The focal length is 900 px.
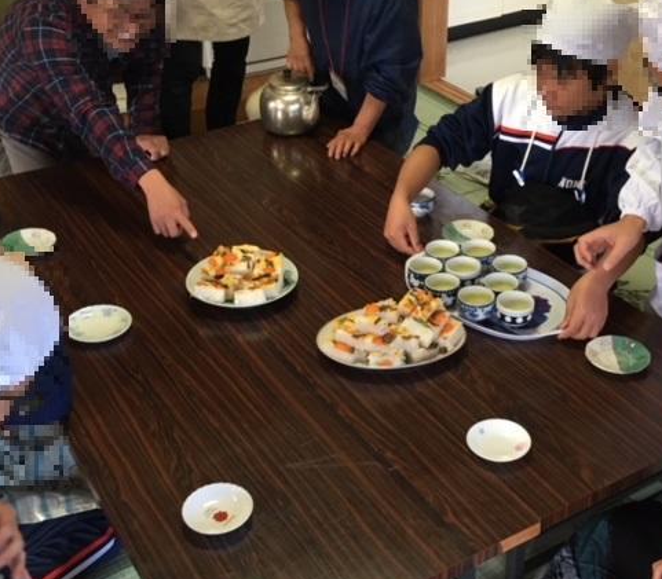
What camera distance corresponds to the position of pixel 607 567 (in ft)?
4.89

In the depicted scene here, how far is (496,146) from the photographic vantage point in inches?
84.9

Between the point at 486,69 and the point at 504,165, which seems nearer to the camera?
the point at 504,165

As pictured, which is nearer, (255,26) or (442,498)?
(442,498)

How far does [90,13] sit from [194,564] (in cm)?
133

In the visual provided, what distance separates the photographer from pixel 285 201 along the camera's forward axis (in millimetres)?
2056

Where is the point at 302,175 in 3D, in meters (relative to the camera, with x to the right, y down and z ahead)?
(-0.07, -0.27, 2.17)

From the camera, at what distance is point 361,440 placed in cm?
138

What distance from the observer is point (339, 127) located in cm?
242

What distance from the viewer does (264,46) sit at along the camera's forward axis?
14.0ft

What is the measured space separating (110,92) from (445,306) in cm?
117

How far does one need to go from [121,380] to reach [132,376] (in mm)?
19

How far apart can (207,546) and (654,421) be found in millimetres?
706

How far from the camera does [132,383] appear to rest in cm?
153

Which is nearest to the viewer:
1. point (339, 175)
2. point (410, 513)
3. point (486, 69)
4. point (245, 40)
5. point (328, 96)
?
point (410, 513)

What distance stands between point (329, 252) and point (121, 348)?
18.8 inches

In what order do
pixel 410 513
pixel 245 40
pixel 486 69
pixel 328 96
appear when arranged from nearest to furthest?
1. pixel 410 513
2. pixel 328 96
3. pixel 245 40
4. pixel 486 69

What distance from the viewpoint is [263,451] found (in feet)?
4.51

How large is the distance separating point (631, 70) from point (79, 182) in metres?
1.66

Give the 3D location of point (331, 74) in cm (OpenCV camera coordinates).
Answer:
(0, -63, 265)

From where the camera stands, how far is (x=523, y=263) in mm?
1731

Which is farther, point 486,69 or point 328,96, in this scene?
point 486,69

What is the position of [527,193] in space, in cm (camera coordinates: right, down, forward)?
(48, -23, 216)
